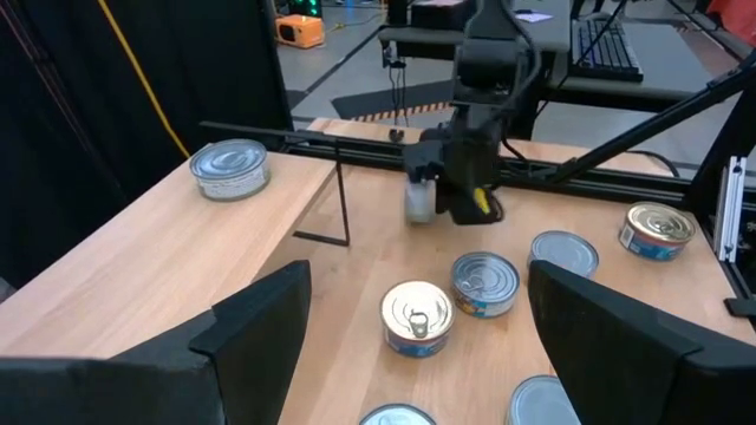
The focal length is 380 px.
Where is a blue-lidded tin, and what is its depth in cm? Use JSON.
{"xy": [484, 283], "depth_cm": 48.1}
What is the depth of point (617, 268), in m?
0.534
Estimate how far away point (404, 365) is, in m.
0.432
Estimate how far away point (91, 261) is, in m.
0.364
